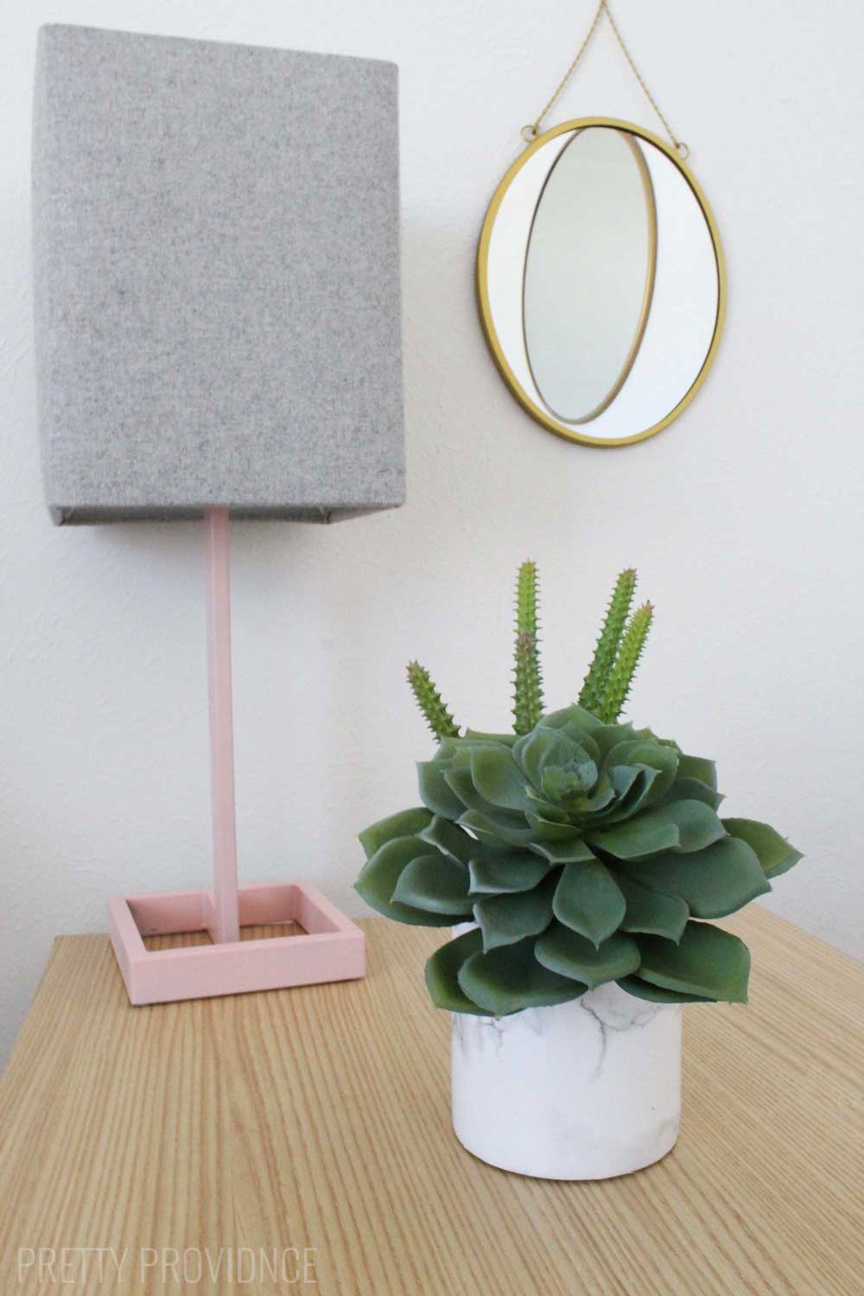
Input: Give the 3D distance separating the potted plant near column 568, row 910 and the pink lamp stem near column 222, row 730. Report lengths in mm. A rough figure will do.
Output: 339 mm.
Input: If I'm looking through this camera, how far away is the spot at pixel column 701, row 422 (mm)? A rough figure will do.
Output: 1175 mm.
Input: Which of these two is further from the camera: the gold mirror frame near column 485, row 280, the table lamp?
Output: The gold mirror frame.
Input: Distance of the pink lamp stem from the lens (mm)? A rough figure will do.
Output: 971 mm.
